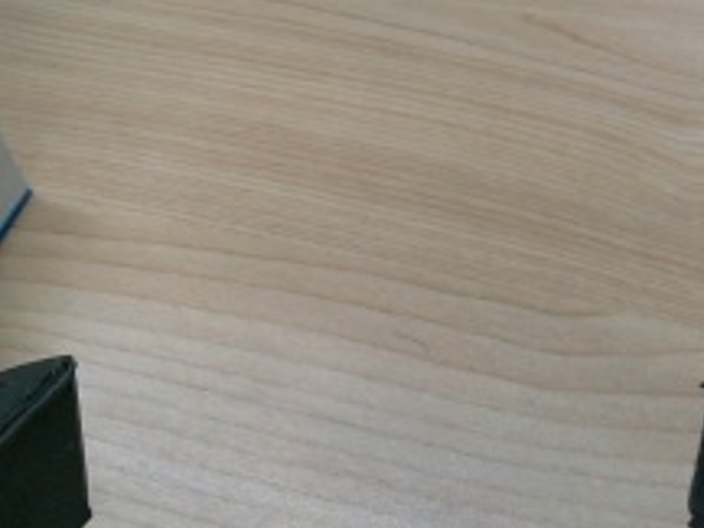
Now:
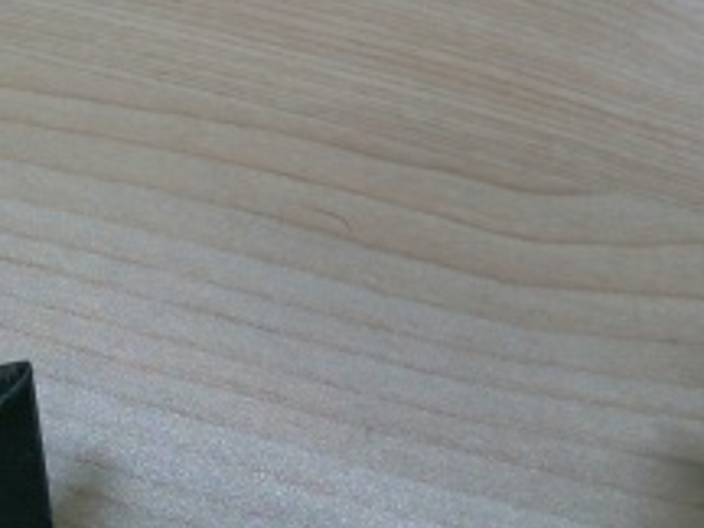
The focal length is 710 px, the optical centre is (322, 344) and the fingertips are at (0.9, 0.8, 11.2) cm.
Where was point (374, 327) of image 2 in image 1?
[449, 427]
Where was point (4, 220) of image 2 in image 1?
[171, 351]
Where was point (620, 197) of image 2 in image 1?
[628, 316]
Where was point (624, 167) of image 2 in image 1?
[630, 291]
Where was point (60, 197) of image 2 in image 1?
[209, 332]
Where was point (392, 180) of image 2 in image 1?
[455, 310]
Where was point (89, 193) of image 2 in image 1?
[230, 328]
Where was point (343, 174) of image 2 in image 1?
[418, 306]
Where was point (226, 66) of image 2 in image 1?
[321, 219]
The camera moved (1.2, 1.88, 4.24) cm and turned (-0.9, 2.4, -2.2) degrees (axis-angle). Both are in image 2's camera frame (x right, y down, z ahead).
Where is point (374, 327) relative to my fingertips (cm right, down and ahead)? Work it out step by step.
In image 1: (449, 427)
Lens distortion: small
With the camera's turn undone = (449, 427) rotated by (0.9, -2.4, 2.2) degrees = (415, 419)
Parallax in y = 419 − 327 = 92 px
Pixels from centre = 419 − 344 = 75 px
Depth = (focal length × move down − pixels from centre × move ahead) / parallax = (710 × 1.88 − 75 × 4.24) / 92 = (1334.8 − 318) / 92 = 1016.8 / 92 = 11.1 cm
Right of the camera = (x − centre x) × depth / focal length = (374 − 322) × 11.1 / 710 = 0.8 cm
Down from the camera = (y − centre y) × depth / focal length = (327 − 344) × 11.1 / 710 = -0.3 cm
From the fingertips = (right, down, depth) − fingertips = (0.8, -0.3, 11.1) − (0.9, 0.8, 11.2) = (-0.1, -1.1, -0.1) cm
Is that point where the fingertips would close? maybe
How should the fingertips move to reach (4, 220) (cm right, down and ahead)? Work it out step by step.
In image 1: (171, 351)
Lens distortion: small
With the camera's turn undone = (171, 351) rotated by (0.9, -2.4, 2.2) degrees = (140, 333)
Parallax in x = 140 − 4 = 136 px
Pixels from centre = 140 − 322 = -182 px
Depth = (focal length × move right − pixels from centre × move ahead) / parallax = (710 × 1.2 − (-182) × 4.24) / 136 = (852 − (-771.68)) / 136 = 1623.68 / 136 = 11.9 cm
Right of the camera = (x − centre x) × depth / focal length = (4 − 322) × 11.9 / 710 = -5.3 cm
Down from the camera = (y − centre y) × depth / focal length = (220 − 344) × 11.9 / 710 = -2.1 cm
From the fingertips = (right, down, depth) − fingertips = (-5.3, -2.1, 11.9) − (0.9, 0.8, 11.2) = (-6.2, -2.9, 0.7) cm
Is that point where the fingertips would close? no
